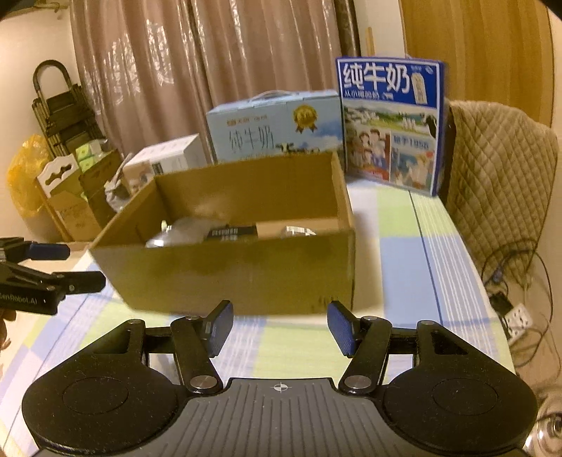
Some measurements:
Query: Depth to pixel column 406, row 201, please. Reply in plain English.
Result: In this image, the depth of pixel column 406, row 201 is roughly 481 mm.
Query: Depth to pixel column 142, row 69, please. Reply in plain English.
Result: In this image, the depth of pixel column 142, row 69 is roughly 1209 mm.
Query: Depth to pixel column 270, row 296, please. Reply in plain English.
Result: In this image, the depth of pixel column 270, row 296 is roughly 295 mm.
Query: Depth to pixel column 486, row 381, please. Reply in plain English.
Result: In this image, the depth of pixel column 486, row 381 is roughly 46 mm.
